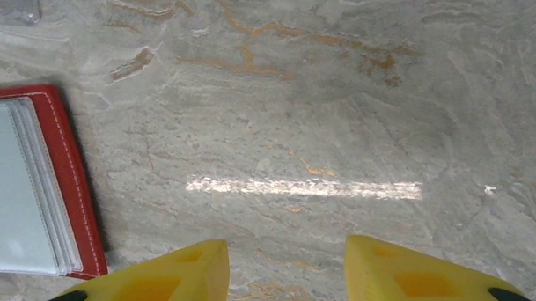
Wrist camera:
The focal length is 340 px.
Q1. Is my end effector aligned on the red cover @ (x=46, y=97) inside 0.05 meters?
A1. no

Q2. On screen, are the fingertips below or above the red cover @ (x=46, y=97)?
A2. The fingertips appear below the red cover @ (x=46, y=97) in the image.

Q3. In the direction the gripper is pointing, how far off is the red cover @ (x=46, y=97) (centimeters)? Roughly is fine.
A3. 8 centimeters from the fingertips.

